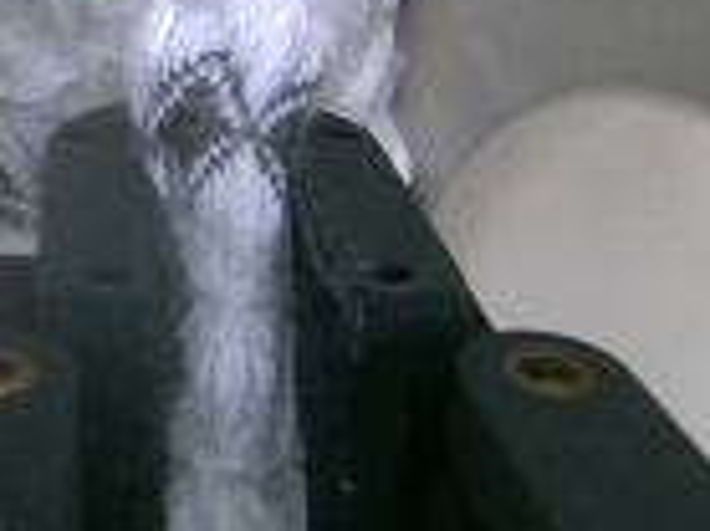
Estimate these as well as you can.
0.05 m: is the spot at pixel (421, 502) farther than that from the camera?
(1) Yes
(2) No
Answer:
1
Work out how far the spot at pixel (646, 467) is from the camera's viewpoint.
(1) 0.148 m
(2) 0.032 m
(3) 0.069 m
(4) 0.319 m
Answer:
3
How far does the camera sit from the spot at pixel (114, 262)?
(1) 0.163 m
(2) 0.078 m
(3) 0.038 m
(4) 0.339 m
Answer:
2
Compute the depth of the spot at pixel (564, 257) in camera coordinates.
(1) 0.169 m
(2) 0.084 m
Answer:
1
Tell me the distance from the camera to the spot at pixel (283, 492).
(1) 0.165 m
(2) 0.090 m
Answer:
2
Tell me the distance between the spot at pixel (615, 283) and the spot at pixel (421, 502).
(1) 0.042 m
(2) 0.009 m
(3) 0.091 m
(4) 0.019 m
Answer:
3
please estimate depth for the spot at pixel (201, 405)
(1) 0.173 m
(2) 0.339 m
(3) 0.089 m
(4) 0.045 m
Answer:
3
